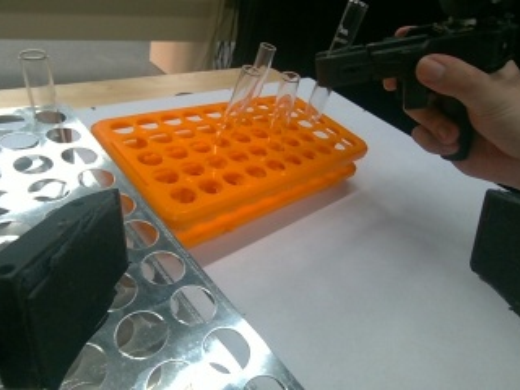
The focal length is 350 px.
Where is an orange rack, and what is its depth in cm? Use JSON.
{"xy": [215, 174], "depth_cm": 26.3}
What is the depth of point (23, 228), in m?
0.153
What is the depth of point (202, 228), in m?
0.251
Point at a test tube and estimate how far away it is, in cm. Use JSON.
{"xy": [33, 57], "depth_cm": 19.9}
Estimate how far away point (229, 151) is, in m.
0.293
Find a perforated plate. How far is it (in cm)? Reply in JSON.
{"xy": [7, 166], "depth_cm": 18.0}
